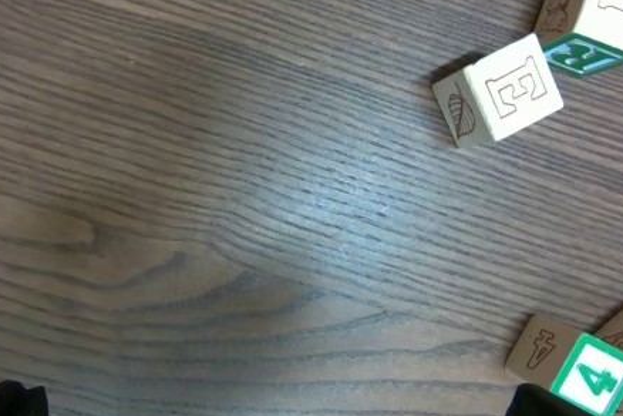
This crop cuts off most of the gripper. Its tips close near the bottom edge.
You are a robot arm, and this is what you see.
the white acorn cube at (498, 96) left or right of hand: Right
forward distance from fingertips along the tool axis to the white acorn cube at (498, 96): 109 mm
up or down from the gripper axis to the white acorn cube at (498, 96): Up
